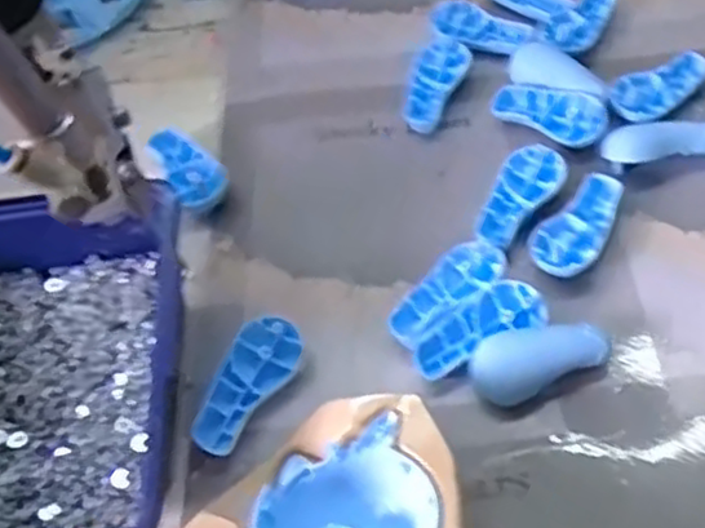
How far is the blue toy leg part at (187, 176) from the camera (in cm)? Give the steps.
Endpoints: (163, 129), (213, 209)
Real span ≈ 5.7 cm
Span in pixels = √((213 - 163)² + (209 - 129)²) = 94 px
Focal length ≈ 830 px
Distance = focal length × real span / span in pixels = 830 × 5.7 / 94 = 50.3 cm
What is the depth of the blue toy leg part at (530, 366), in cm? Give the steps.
Endpoints: (473, 389), (597, 328)
Real span ≈ 6.7 cm
Span in pixels = √((597 - 473)² + (389 - 328)²) = 138 px
Distance = focal length × real span / span in pixels = 830 × 6.7 / 138 = 40.3 cm
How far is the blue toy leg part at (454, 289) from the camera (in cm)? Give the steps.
Endpoints: (390, 333), (496, 247)
Real span ≈ 7.1 cm
Span in pixels = √((496 - 390)² + (333 - 247)²) = 136 px
Distance = focal length × real span / span in pixels = 830 × 7.1 / 136 = 43.3 cm
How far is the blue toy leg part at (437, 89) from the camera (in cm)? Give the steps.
Endpoints: (456, 40), (407, 126)
Real span ≈ 6.3 cm
Span in pixels = √((456 - 407)² + (126 - 40)²) = 99 px
Distance = focal length × real span / span in pixels = 830 × 6.3 / 99 = 52.8 cm
